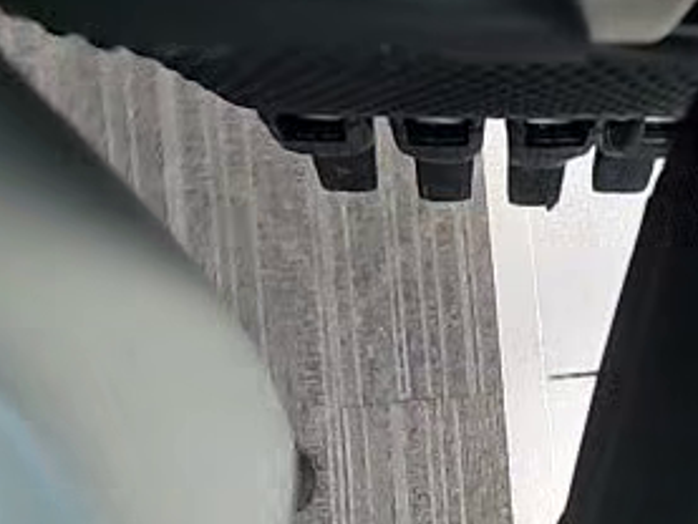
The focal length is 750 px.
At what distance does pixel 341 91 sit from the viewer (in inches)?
3.09

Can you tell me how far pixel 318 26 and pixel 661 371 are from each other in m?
0.04

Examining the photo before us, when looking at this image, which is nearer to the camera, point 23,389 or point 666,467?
point 666,467

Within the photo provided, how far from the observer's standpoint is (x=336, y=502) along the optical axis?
0.65 meters

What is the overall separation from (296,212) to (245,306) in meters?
0.09

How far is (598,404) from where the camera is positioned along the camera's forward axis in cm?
6.6

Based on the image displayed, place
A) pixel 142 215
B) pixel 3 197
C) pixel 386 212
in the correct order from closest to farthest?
pixel 3 197 < pixel 142 215 < pixel 386 212

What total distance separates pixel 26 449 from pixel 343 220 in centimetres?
59.6

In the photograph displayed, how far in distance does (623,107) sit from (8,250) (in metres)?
0.07

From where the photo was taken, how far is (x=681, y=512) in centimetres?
5.1

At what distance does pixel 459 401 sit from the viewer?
68.7 cm

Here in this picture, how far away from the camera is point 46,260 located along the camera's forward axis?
0.323ft

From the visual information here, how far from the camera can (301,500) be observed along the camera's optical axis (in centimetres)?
64.8

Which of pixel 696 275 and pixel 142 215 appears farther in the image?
pixel 142 215

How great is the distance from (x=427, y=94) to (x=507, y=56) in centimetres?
1.5

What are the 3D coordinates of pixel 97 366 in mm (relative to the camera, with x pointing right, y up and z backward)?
(-31, -13, -102)

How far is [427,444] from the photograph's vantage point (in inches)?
26.60

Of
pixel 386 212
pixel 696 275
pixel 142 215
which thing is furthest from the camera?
pixel 386 212

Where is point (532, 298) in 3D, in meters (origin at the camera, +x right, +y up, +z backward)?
(0.158, -0.031, -0.633)

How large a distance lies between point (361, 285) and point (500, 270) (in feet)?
0.43

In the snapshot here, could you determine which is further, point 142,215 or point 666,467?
point 142,215

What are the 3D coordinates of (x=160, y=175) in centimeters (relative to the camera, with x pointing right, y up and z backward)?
(-15.2, 7.0, -67.9)

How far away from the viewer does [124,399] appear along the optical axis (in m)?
0.10
